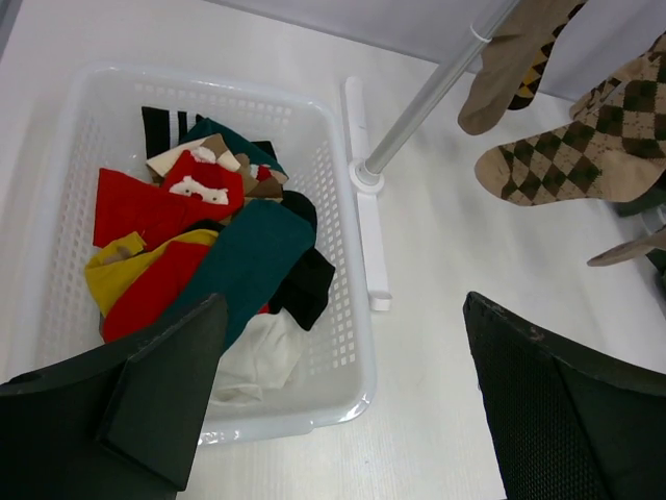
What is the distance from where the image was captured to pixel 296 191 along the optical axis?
491mm

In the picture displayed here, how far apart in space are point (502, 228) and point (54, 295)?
578 mm

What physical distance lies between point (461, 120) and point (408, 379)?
34.2 cm

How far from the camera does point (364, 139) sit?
1.925 feet

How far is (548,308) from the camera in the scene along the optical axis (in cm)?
59.5

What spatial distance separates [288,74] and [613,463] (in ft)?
2.092

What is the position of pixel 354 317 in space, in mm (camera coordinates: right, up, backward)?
(14, -60, -370)

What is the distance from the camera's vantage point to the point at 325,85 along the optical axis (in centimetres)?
63.2

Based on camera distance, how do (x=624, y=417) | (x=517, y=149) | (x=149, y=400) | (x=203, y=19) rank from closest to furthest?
(x=624, y=417) → (x=149, y=400) → (x=517, y=149) → (x=203, y=19)

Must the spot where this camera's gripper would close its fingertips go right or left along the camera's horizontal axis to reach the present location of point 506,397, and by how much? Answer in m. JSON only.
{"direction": "right", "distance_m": 0.045}

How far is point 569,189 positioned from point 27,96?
0.596 meters

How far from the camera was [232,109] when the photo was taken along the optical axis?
0.445 metres

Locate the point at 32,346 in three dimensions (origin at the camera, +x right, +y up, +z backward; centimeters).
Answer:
(-20.8, -6.5, -27.4)

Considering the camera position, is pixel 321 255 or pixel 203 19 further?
pixel 203 19

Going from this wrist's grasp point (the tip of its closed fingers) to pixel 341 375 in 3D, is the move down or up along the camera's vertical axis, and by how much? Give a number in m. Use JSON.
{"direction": "down", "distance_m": 0.094}

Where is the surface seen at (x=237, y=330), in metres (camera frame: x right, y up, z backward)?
(-0.088, -0.070, -0.354)

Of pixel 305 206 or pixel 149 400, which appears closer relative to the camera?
pixel 149 400

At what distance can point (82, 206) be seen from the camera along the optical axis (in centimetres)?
36.0

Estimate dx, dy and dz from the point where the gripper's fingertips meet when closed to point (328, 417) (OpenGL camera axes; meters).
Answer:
(-0.009, -0.112, -0.169)

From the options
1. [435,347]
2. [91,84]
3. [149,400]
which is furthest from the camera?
[435,347]

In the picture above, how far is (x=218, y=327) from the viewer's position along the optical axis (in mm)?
141

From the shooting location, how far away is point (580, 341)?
0.590 meters

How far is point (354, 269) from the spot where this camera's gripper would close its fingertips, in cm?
23.7

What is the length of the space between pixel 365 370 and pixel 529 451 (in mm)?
258

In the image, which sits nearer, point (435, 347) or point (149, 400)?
point (149, 400)

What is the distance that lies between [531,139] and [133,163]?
1.411 ft

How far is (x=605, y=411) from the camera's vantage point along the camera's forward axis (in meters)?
0.067
